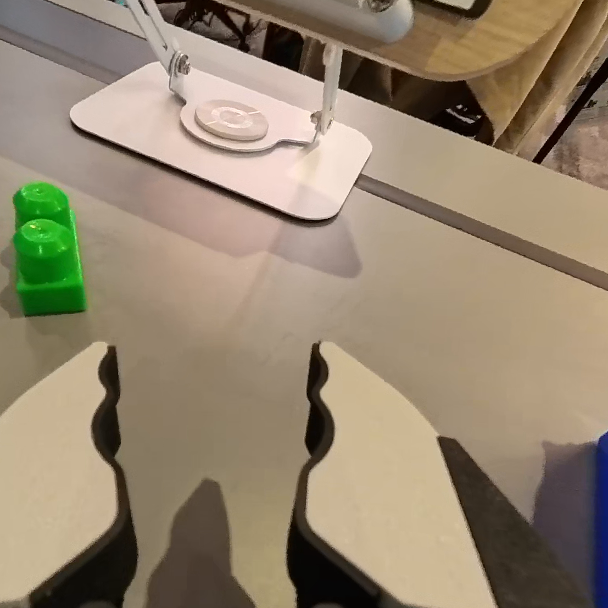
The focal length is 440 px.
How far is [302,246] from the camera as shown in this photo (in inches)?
12.47

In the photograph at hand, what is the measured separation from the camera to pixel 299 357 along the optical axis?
0.24 metres

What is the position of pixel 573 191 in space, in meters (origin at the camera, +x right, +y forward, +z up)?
(0.241, 0.494, 0.096)

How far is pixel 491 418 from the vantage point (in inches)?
9.97

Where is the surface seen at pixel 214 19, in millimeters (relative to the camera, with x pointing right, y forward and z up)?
(-532, 2686, 1538)

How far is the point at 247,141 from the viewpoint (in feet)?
1.24

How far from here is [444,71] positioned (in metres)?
0.25

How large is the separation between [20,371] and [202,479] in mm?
100

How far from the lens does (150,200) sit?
0.30 m

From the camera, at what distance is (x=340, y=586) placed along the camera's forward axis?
0.06 meters

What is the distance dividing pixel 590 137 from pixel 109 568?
3.57 m

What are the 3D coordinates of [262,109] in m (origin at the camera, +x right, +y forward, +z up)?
(-0.043, 0.438, 0.173)

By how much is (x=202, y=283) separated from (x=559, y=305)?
0.25 m

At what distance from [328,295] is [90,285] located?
0.14 m

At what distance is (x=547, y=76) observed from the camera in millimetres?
1230

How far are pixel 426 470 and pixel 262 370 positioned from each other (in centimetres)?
15.1

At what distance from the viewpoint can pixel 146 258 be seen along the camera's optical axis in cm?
26.3
